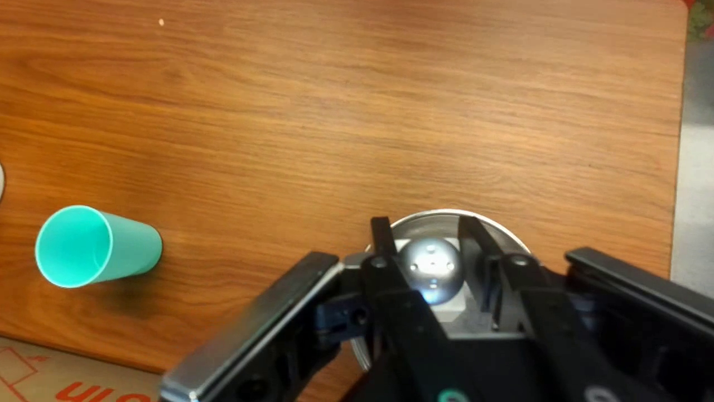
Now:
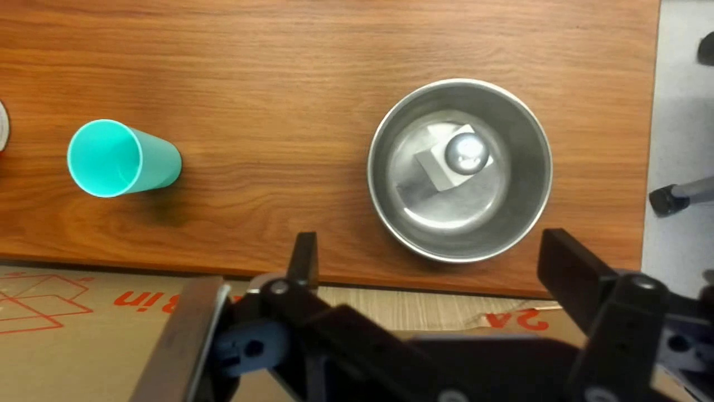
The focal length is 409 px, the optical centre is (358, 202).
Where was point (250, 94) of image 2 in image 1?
[245, 190]
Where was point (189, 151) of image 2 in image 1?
[173, 240]
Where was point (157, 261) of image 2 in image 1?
[113, 354]
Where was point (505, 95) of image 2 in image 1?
[500, 230]
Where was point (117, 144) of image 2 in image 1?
[97, 227]
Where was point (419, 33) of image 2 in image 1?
[424, 151]
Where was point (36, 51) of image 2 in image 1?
[49, 123]
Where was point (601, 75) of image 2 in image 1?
[613, 218]
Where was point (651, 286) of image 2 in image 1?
on the gripper
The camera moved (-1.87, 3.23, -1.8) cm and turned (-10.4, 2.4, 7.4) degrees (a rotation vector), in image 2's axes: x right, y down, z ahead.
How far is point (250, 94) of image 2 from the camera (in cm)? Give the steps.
In image 1: (245, 190)
Lens distortion: small
With the camera's turn undone = (245, 190) rotated by (10.4, -2.4, -7.4) degrees = (218, 130)
Disparity in y = 130 - 94 = 36 px
Pixels from centre = 130 - 202 = -72 px
Depth = (focal length * move down - pixels from centre * move ahead) / disparity = (409 * 3.23 - (-72) * (-1.8)) / 36 = (1321.07 - 129.6) / 36 = 1191.47 / 36 = 33.1 cm
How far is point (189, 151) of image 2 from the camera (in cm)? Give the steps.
In image 1: (173, 240)
Lens distortion: small
With the camera's turn undone = (173, 240) rotated by (10.4, -2.4, -7.4) degrees = (155, 191)
Disparity in y = 191 - 151 = 40 px
Pixels from centre = 191 - 202 = -11 px
Depth = (focal length * move down - pixels from centre * move ahead) / disparity = (409 * 3.23 - (-11) * (-1.8)) / 40 = (1321.07 - 19.8) / 40 = 1301.27 / 40 = 32.5 cm
